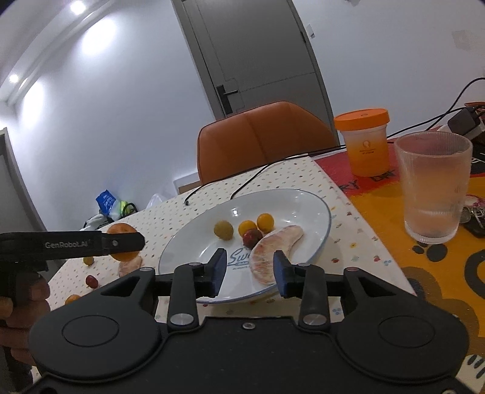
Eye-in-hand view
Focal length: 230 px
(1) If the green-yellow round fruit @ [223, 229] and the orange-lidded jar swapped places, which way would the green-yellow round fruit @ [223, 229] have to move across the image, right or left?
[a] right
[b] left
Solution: a
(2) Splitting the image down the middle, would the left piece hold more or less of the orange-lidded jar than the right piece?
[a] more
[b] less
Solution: b
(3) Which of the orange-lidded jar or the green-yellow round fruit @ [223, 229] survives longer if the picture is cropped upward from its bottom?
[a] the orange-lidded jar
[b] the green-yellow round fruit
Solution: a
